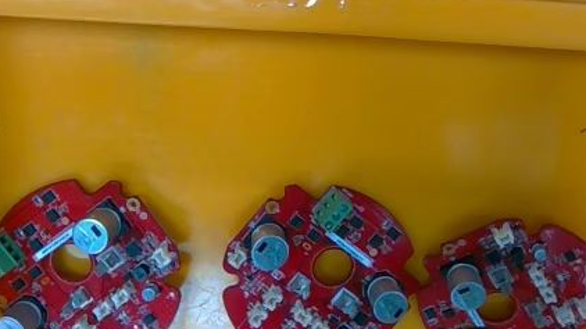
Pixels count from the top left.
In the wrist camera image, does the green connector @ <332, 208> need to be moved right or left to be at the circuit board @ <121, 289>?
left
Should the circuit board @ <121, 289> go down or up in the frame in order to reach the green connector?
up
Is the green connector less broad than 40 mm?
yes
